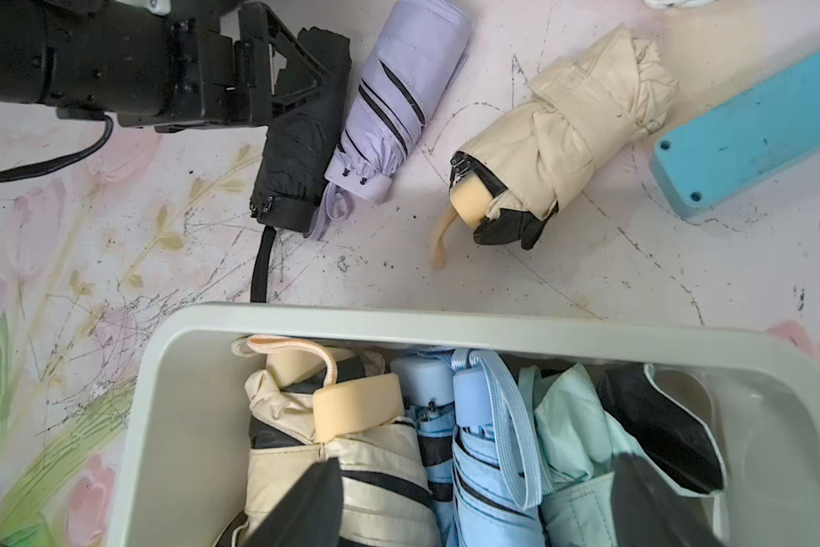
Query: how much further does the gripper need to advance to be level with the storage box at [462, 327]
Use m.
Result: 0.076m.
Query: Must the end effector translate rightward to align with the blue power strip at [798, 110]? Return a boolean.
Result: True
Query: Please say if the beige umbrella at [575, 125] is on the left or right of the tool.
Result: Right.
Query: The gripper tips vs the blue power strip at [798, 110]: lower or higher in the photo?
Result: Lower.
